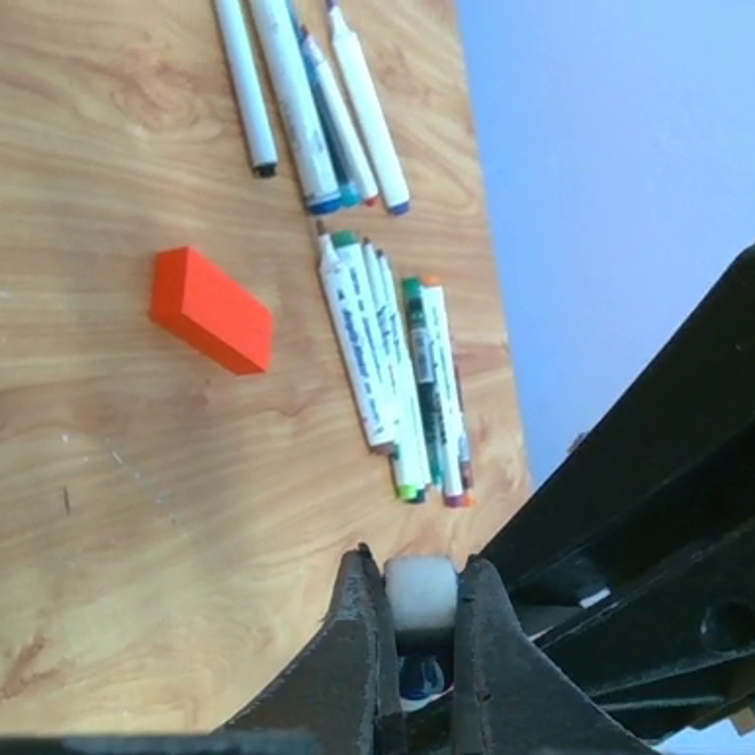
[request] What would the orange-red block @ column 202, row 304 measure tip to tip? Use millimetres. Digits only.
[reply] 51
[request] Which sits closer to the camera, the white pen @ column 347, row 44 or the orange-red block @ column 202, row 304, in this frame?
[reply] orange-red block
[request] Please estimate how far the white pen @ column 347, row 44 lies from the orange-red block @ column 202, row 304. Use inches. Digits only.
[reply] 8.6
